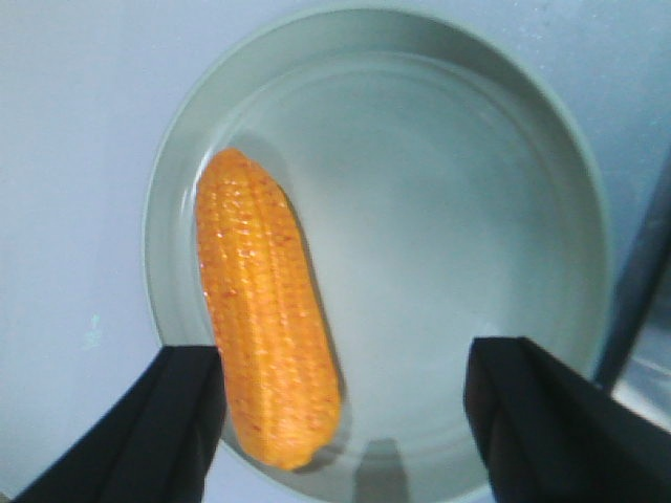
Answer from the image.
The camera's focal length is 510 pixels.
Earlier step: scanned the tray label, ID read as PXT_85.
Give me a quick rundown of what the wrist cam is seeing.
An orange-yellow toy-looking corn cob is lying on the left side of a round pale green plate, on a light surface. Two dark gripper fingers reach in from the bottom edge, and there's a dark object partly in view at the right.
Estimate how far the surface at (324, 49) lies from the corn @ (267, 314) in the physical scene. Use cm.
10.7 centimetres
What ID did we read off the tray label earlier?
The tray label ID was PXT_85.
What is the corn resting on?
The corn is resting on the pale green plate.
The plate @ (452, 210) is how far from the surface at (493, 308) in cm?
4.0 centimetres
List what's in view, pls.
A corn cob, a round plate, two dark gripper fingers, a light surface and a partly visible dark object at the right edge.
